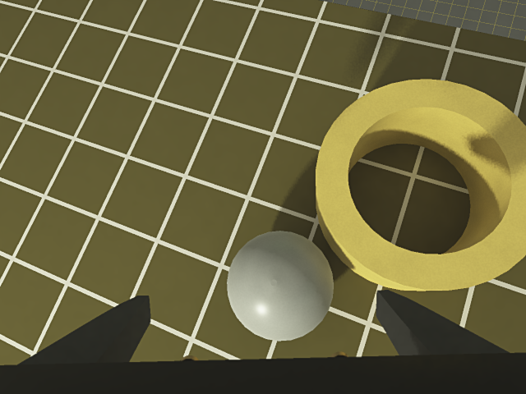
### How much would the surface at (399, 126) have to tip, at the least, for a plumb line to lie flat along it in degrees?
About 0°.

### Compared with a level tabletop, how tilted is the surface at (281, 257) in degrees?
About 24°.

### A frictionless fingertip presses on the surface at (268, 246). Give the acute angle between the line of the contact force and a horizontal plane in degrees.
About 51°.

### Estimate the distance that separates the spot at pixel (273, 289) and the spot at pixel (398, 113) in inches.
About 4 in.

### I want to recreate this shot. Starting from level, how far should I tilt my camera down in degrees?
About 73°.

